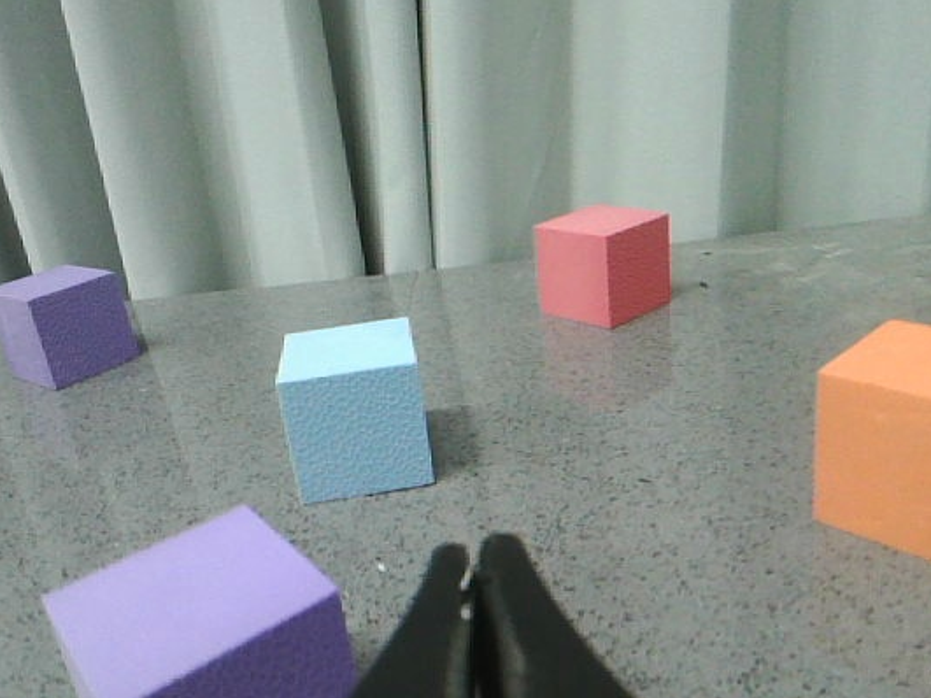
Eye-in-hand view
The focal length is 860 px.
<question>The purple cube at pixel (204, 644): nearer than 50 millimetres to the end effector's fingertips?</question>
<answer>no</answer>
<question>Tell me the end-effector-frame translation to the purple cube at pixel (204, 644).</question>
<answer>68 millimetres to the left, 66 millimetres down, 76 millimetres forward</answer>
